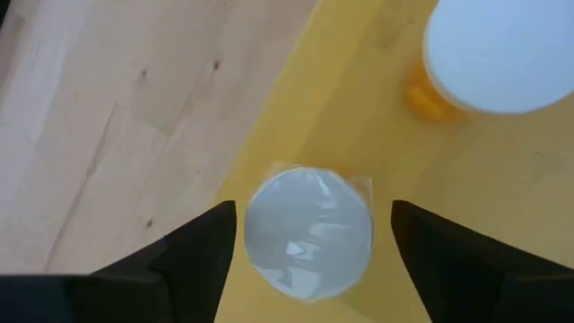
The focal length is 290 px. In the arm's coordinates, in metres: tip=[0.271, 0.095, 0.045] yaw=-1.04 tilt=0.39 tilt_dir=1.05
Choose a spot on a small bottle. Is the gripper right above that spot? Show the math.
Small bottle: pixel (309, 233)
Spot straight below the gripper: (316, 215)
Error right in the image ≈ -0.001 m
Error up in the image ≈ -0.003 m
Image right, in the arm's axes = (cos(yaw), sin(yaw)) = (cos(-1.04), sin(-1.04)) = (0.506, -0.862)
Image up, in the arm's axes = (-sin(yaw), cos(yaw)) = (0.862, 0.506)
Move = error right × image right + error up × image up = -0.001 × (0.506, -0.862) + (-0.003) × (0.862, 0.506) = (-0.003, -0.001) m
Goal = tip + move = (0.271, 0.095) + (-0.003, -0.001) = (0.268, 0.094) m
Distance to move = √((-0.003)² + (-0.001)²) = 0.003 m
Lined up (within 0.02 m)? 0.003 < 0.02, so yes
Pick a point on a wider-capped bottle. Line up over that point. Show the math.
Wider-capped bottle: pixel (498, 54)
Spot straight below the gripper: (316, 215)
Error right in the image ≈ 0.055 m
Error up in the image ≈ 0.051 m
Image right, in the arm's axes = (cos(yaw), sin(yaw)) = (cos(-1.04), sin(-1.04)) = (0.506, -0.862)
Image up, in the arm's axes = (-sin(yaw), cos(yaw)) = (0.862, 0.506)
Move = error right × image right + error up × image up = 0.055 × (0.506, -0.862) + 0.051 × (0.862, 0.506) = (0.072, -0.022) m
Goal = tip + move = (0.271, 0.095) + (0.072, -0.022) = (0.343, 0.073) m
Distance to move = √(0.072² + (-0.022)²) = 0.075 m
Already lined up (within 0.02 m)? 0.075 ≥ 0.02, so no
